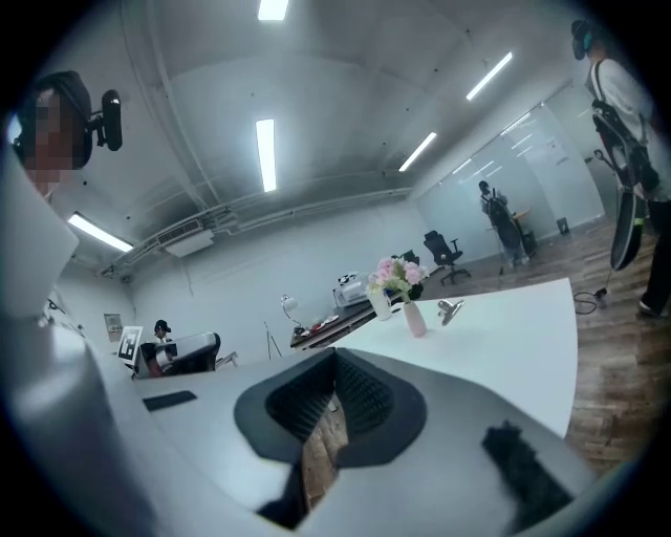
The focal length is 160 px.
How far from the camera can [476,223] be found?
3.110 m

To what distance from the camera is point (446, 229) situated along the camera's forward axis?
396.1cm

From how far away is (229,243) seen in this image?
10.522ft

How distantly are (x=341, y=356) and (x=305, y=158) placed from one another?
3.893 metres

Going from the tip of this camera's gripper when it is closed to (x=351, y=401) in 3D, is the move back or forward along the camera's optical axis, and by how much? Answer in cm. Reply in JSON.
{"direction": "back", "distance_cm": 2.6}

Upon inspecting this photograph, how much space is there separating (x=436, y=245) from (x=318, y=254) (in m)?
2.805

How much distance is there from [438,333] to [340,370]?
531 mm

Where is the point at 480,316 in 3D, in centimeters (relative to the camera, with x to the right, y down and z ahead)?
(47.5, 15.6, 40.7)

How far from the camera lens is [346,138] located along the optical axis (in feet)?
9.402

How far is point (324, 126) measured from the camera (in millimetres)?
2375

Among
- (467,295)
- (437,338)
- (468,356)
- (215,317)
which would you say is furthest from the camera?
(215,317)

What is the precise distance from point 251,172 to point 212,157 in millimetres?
808

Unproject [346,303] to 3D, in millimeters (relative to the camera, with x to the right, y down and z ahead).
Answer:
(100, 386, 1736)

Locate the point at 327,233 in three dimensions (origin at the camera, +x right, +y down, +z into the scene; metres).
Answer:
(-0.245, -0.884, 3.839)

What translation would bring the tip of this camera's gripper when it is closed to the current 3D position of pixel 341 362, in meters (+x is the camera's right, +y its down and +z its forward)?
(0.009, 0.008, -0.012)

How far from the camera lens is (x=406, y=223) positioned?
14.899 feet

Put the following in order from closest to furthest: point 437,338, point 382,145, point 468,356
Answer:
1. point 468,356
2. point 437,338
3. point 382,145

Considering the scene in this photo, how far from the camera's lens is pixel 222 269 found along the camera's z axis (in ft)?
10.051

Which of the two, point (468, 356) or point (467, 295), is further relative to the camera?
point (467, 295)

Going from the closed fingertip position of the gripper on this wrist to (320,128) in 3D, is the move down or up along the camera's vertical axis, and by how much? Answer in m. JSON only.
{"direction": "up", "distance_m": 2.713}

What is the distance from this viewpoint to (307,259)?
3.575 metres

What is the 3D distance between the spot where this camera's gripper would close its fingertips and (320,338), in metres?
1.274

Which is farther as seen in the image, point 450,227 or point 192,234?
point 450,227

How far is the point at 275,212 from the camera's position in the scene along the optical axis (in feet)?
10.433

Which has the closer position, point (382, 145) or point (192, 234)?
point (192, 234)

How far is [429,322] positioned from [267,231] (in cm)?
371.8

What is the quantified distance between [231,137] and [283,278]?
2784 millimetres
